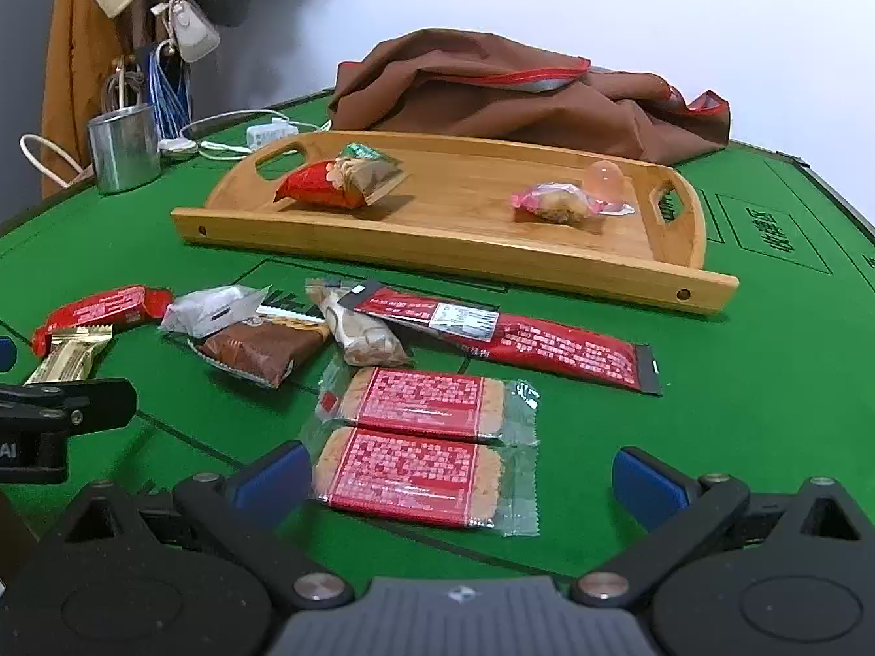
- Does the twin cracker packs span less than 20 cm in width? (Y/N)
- Y
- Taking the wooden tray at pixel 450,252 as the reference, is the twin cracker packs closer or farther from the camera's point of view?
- closer
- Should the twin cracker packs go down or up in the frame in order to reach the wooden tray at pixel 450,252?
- up
